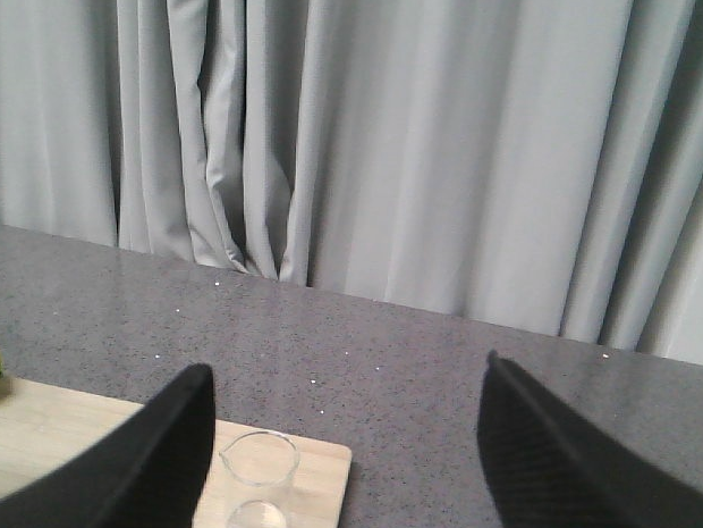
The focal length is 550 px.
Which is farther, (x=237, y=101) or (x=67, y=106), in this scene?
(x=67, y=106)

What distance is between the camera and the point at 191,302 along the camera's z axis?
69.2cm

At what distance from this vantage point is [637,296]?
0.699m

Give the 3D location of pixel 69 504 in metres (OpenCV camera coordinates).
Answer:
(-0.034, 0.029, 0.068)

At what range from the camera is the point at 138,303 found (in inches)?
26.62

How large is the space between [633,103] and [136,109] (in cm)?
60.1

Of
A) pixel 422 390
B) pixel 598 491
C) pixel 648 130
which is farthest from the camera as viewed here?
pixel 648 130

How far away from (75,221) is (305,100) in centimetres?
39.9

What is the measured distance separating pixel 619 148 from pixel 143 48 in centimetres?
58.0

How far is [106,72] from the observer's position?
75.0 centimetres

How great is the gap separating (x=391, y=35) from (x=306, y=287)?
13.52 inches

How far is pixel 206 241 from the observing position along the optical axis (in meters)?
0.786

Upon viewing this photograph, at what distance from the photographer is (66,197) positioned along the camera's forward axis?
2.636 feet

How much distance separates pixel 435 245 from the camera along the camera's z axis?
2.364ft

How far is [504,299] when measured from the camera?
0.735 m

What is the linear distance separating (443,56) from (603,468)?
0.616 m

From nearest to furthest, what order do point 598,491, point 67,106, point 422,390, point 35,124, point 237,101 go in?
point 598,491 → point 422,390 → point 237,101 → point 67,106 → point 35,124

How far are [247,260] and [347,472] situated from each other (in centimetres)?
41.6

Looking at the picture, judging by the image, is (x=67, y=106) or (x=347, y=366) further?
(x=67, y=106)

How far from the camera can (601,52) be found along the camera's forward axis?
0.596 m

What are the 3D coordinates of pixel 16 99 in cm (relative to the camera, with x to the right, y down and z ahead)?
(-47.7, -23.4, 79.5)

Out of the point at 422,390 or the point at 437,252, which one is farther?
the point at 437,252

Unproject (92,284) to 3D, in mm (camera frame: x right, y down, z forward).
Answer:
(-324, 25, 704)
